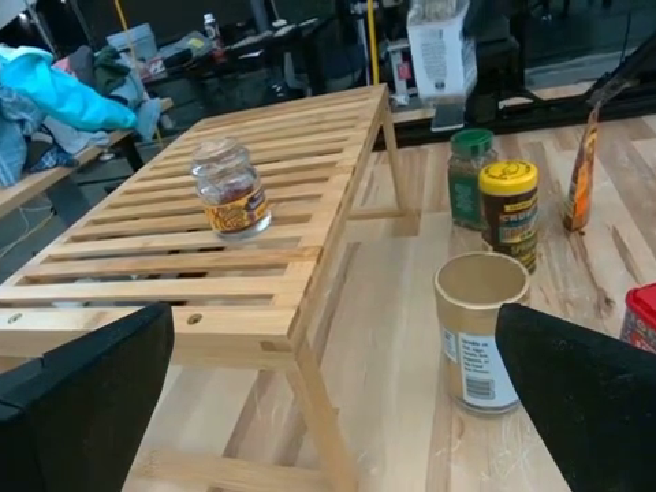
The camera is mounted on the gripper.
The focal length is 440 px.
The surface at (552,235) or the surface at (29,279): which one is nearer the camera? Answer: surface at (29,279)
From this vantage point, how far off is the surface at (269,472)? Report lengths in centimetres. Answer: 34.2
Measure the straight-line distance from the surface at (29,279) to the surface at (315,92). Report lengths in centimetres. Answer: 207.1
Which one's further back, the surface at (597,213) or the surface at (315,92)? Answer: surface at (315,92)
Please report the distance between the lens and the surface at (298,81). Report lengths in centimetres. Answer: 275.4
